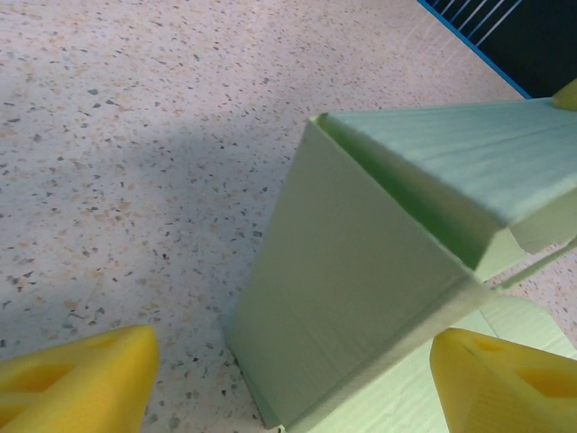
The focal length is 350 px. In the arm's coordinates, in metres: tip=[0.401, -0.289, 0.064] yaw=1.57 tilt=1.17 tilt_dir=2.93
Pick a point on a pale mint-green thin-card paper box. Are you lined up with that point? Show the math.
Pale mint-green thin-card paper box: at (406, 207)
Where the gripper would land if it went straight down: (293, 345)
Gap right in the image ~ -0.005 m (measured parallel to the ground, though from here the point appears right of the landing spot)
Gap up in the image ~ 0.007 m
Image right, in the arm's axes = (cos(yaw), sin(yaw)) = (cos(1.57), sin(1.57)) = (0.001, 1.000)
Image up, in the arm's axes = (-sin(yaw), cos(yaw)) = (-1.000, 0.001)
Move = gap right * image right + gap up * image up = -0.005 * (0.001, 1.000) + 0.007 * (-1.000, 0.001) = (-0.007, -0.005) m
New position = tip + move = (0.401, -0.289) + (-0.007, -0.005) = (0.394, -0.294) m
Distance to move = sqrt((-0.007)**2 + (-0.005)**2) = 0.009 m
Lined up (within 0.02 m)? 0.009 < 0.02, so yes
